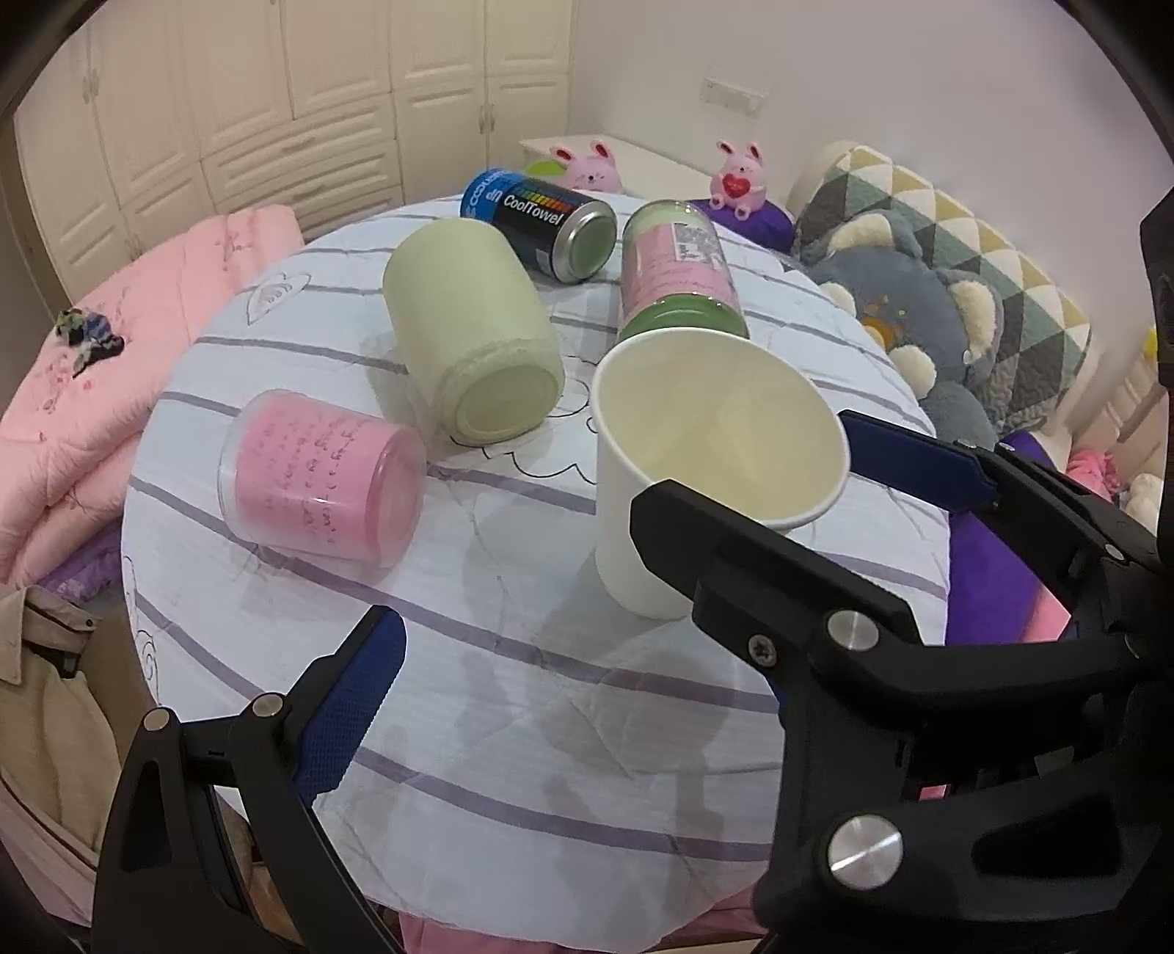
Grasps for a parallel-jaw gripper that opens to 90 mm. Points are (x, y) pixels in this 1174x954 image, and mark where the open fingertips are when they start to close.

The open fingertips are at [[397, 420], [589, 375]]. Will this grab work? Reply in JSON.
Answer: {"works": false, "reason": "off_balance"}

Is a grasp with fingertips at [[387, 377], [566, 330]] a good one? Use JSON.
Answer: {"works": true}

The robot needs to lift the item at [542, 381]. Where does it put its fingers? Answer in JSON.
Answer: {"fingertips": [[386, 342], [542, 291]]}

